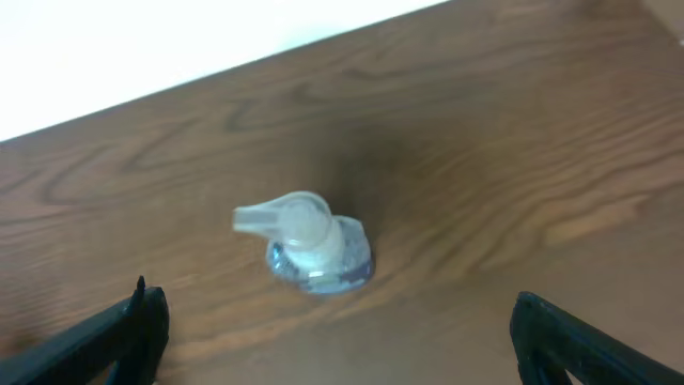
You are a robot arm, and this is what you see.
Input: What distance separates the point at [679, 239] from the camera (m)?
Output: 0.321
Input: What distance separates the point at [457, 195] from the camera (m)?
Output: 0.362
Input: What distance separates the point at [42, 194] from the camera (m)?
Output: 0.419
